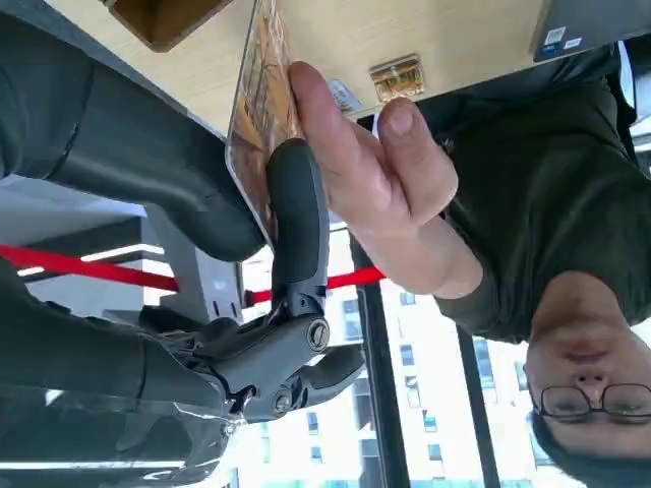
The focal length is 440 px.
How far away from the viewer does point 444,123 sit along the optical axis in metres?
0.890

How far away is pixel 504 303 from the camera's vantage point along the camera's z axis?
2.411 ft

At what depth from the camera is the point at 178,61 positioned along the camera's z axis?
43.7 cm

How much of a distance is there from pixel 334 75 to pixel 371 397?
309.6 cm

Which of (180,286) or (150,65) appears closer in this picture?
(150,65)

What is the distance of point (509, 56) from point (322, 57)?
0.701 ft

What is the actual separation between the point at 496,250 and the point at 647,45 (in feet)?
1.279

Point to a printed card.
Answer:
(258, 113)

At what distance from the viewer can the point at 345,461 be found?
10.811 feet

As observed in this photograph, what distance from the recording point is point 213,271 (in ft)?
4.386

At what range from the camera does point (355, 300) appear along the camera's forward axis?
3.555m

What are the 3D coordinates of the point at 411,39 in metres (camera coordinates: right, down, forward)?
(0.088, -0.212, 0.464)

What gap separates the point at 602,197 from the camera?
2.383 feet

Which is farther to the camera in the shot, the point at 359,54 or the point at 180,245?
the point at 180,245

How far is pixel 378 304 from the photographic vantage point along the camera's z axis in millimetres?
3402

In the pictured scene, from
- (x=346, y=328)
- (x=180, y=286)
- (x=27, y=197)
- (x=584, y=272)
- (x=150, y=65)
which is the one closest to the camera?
(x=150, y=65)

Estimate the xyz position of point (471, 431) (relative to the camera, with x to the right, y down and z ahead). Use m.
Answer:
(0.977, 1.268, 3.044)

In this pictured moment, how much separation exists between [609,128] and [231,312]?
1052 millimetres
